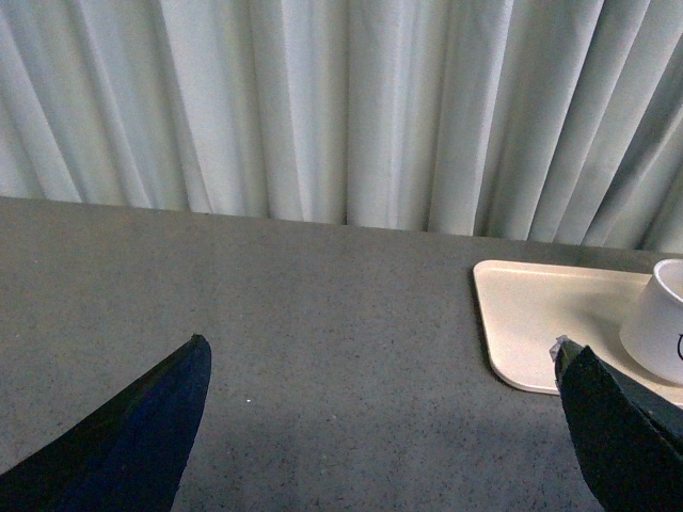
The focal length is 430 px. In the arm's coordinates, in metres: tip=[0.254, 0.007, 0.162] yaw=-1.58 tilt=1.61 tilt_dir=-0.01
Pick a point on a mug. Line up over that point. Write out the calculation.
Mug: at (651, 335)
Going straight down, the gripper lands: below the picture
Offset right in the picture ≈ 0.280 m
Offset up in the picture ≈ 0.230 m
Picture right, in the arm's axes = (cos(yaw), sin(yaw)) = (cos(-1.58), sin(-1.58)) = (-0.009, -1.000)
Picture up, in the arm's axes = (-sin(yaw), cos(yaw)) = (1.000, -0.009)
Move = offset right * picture right + offset up * picture up = 0.280 * (-0.009, -1.000) + 0.230 * (1.000, -0.009) = (0.227, -0.282) m
Goal = tip + move = (0.254, 0.007) + (0.227, -0.282) = (0.481, -0.275) m
Distance to move = sqrt(0.227^2 + (-0.282)^2) = 0.362 m
Lined up before moving (within 0.02 m)? 0.362 >= 0.02, so no
